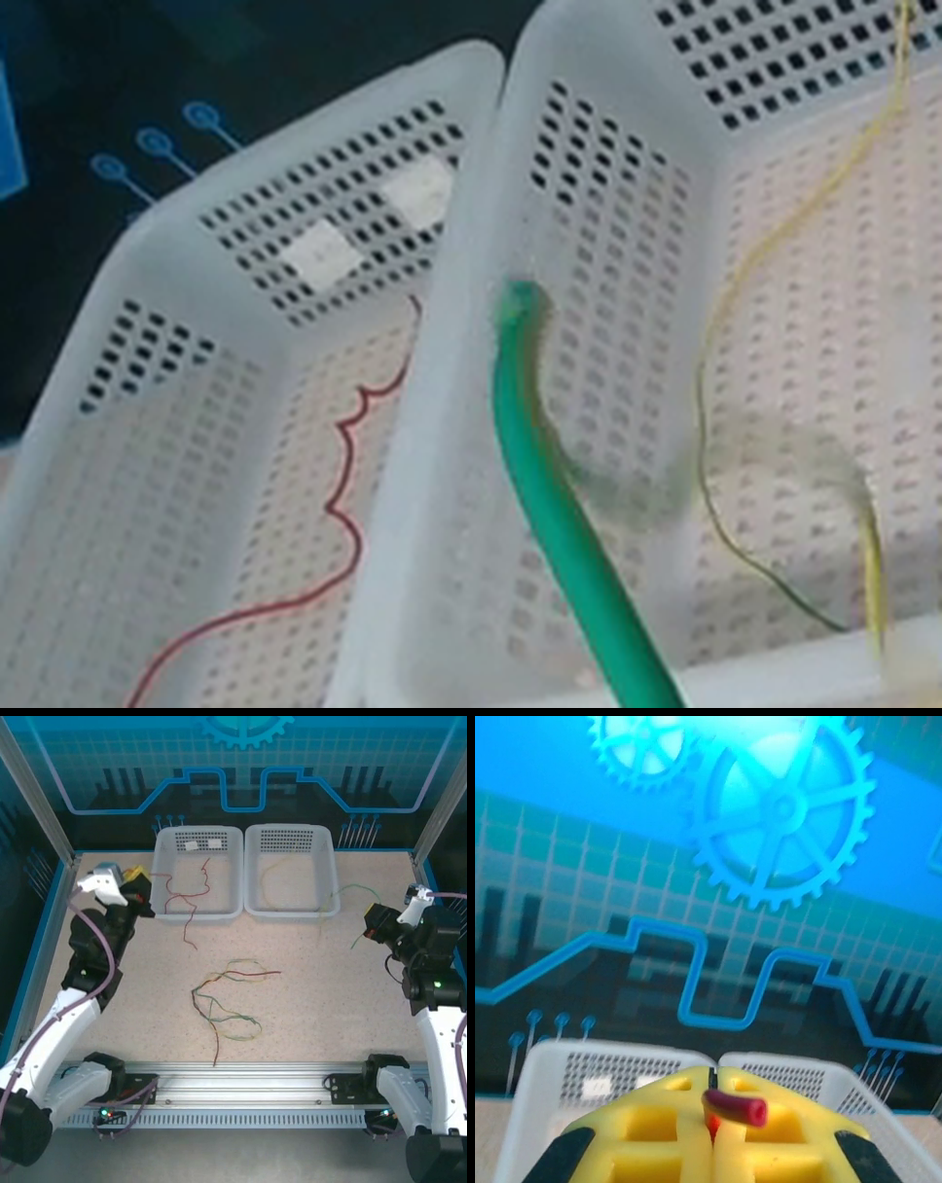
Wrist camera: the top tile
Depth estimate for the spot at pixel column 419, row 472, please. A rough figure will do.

Approximately 48 centimeters

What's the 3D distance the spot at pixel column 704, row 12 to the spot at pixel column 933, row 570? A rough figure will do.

Approximately 26 centimeters

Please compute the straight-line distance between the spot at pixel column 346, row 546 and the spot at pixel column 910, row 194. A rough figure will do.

Approximately 30 centimeters

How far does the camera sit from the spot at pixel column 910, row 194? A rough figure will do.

Approximately 54 centimeters

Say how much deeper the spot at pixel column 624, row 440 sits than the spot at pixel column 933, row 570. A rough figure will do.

Approximately 10 centimeters

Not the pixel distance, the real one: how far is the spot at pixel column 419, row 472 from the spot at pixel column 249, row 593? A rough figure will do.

Approximately 24 centimeters

